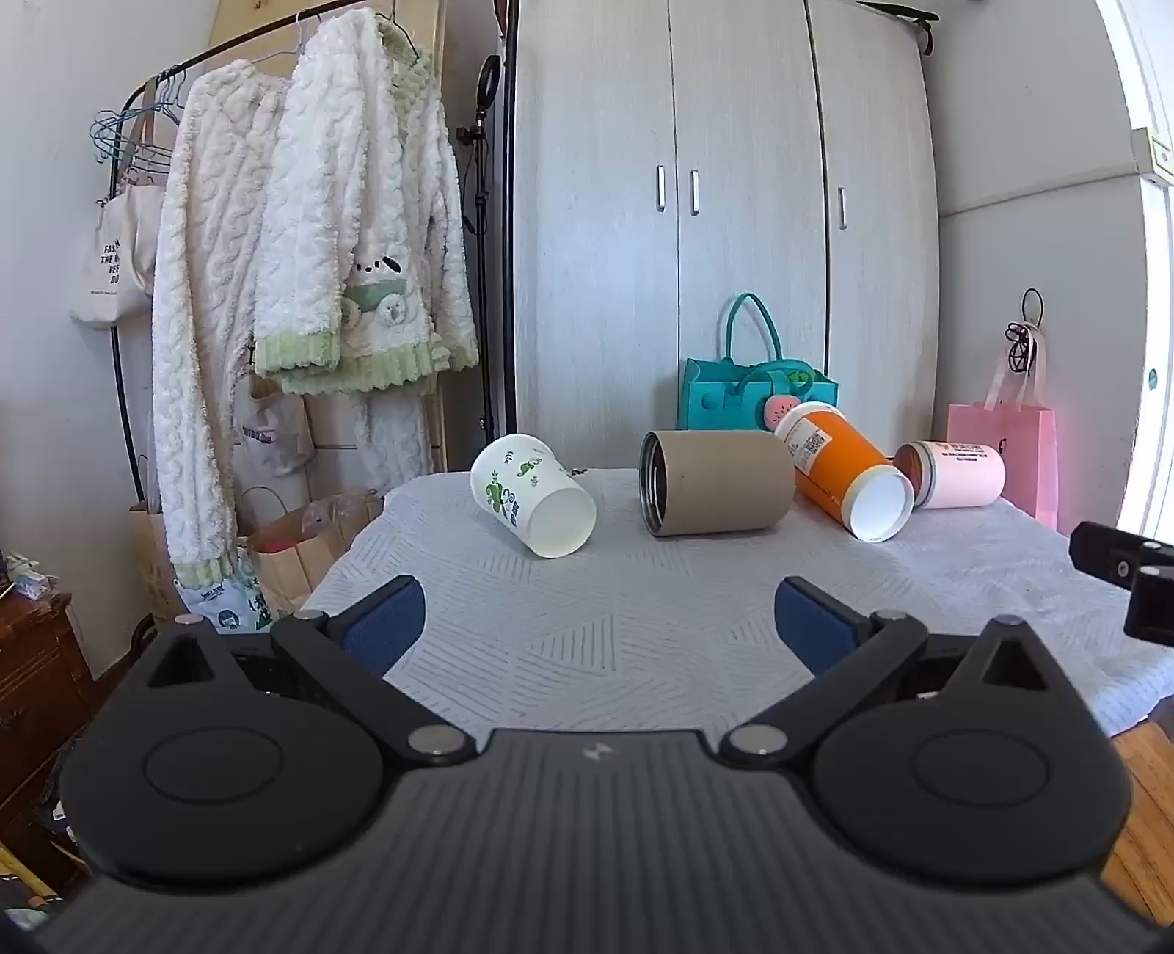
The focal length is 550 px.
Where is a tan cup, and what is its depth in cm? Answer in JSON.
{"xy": [703, 481], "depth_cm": 36.0}
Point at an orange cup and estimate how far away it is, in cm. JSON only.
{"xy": [841, 472], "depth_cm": 38.5}
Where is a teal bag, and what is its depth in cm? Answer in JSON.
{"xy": [723, 395], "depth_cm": 93.1}
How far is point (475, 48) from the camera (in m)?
1.143
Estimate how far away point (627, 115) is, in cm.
96.9
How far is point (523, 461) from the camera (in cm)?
37.1
